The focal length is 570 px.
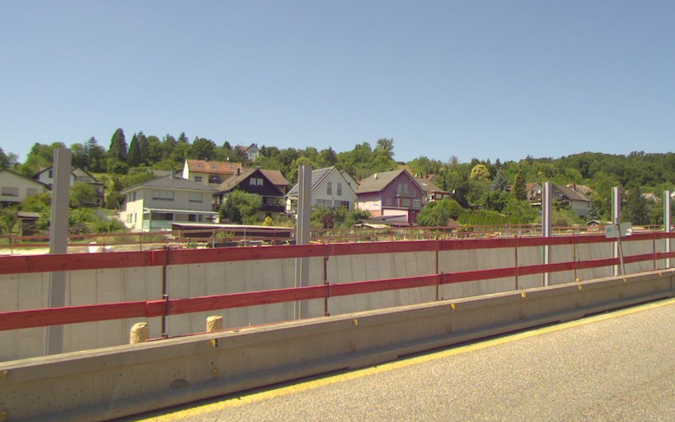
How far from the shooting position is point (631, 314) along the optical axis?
853 cm

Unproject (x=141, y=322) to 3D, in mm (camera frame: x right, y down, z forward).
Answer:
(-10800, 5920, 31681)

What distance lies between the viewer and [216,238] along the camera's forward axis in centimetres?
3494

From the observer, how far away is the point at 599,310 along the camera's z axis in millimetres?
8814

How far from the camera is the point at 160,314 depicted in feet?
107

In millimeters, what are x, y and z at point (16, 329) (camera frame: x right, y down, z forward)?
(-15482, 5516, 28072)

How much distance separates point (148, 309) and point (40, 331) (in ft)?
17.8

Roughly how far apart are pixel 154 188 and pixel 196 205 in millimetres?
6152

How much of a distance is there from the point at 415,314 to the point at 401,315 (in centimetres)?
107

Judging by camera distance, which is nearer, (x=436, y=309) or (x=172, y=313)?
(x=172, y=313)

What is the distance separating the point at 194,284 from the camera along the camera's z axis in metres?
34.1

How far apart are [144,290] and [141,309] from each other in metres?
1.06

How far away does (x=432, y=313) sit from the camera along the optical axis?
43087mm

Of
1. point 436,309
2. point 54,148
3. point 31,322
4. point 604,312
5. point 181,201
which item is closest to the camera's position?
point 604,312

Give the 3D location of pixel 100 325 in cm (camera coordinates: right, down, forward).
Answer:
(-1248, 580, 3045)

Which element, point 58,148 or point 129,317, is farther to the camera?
point 129,317

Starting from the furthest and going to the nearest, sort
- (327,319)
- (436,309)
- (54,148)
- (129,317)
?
1. (436,309)
2. (327,319)
3. (129,317)
4. (54,148)

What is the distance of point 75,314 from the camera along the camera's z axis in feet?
97.8

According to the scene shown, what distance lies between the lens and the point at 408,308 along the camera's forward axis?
4270cm

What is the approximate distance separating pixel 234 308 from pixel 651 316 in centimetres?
2928

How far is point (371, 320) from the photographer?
39982mm

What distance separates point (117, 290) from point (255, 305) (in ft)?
27.5

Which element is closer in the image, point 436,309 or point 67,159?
point 67,159
